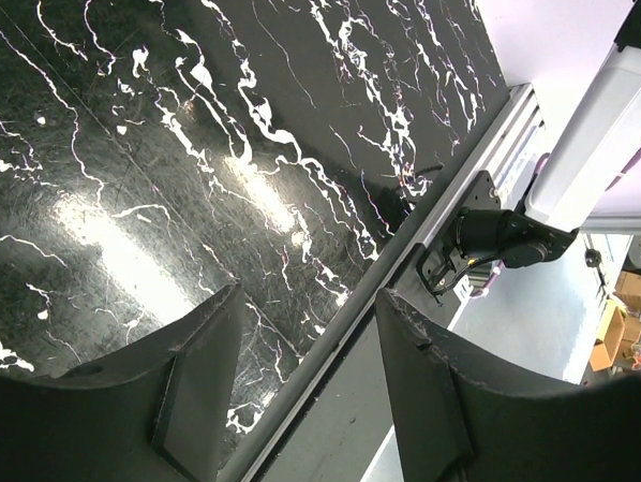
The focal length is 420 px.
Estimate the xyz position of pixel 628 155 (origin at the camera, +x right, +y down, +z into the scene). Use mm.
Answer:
(251, -70, 341)

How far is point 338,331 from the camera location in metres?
0.439

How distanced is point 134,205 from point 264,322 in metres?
0.151

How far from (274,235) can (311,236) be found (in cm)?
4.2

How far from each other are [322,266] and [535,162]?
48.2cm

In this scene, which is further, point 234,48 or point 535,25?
point 535,25

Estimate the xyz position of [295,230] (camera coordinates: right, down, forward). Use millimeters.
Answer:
(-24, -10, 396)

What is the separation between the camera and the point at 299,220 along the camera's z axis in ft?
1.307

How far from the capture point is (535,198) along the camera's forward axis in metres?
0.421

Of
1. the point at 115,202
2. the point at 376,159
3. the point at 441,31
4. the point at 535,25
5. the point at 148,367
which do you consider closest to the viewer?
the point at 148,367

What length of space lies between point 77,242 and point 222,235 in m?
0.108

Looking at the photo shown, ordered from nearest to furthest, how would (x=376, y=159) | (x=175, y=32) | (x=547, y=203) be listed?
1. (x=175, y=32)
2. (x=547, y=203)
3. (x=376, y=159)

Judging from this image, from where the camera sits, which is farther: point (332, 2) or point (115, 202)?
point (332, 2)

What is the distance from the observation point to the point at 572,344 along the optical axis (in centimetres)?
83.0

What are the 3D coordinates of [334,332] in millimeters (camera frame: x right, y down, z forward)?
(15, 95, 437)

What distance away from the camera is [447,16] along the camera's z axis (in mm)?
538

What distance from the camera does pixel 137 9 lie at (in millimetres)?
300

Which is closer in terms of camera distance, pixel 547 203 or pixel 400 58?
pixel 547 203

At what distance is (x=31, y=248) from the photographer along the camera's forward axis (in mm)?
263

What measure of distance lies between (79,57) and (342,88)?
0.790 ft

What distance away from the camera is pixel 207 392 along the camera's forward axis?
10.2 cm

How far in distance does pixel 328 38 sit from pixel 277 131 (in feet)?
0.388

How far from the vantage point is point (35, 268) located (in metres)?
0.265
